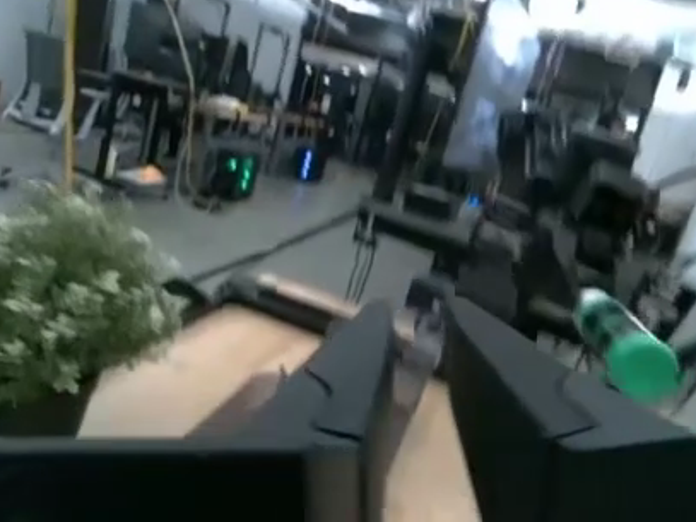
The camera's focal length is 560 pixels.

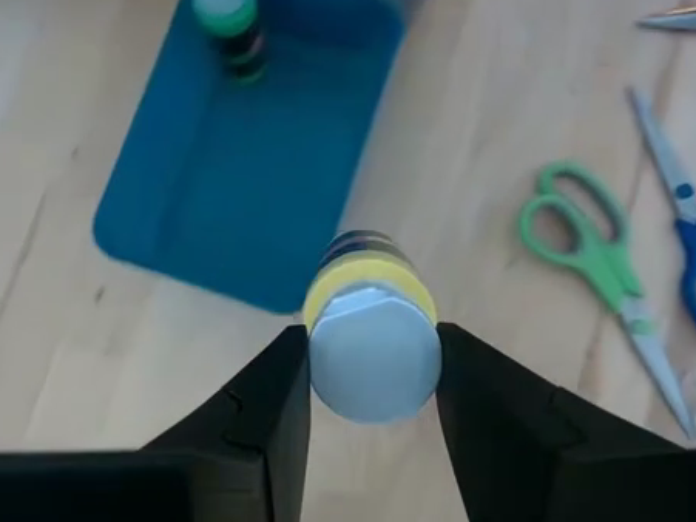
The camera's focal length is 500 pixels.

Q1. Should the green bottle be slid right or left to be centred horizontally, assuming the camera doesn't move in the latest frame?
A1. right

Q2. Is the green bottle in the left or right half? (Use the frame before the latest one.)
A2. right

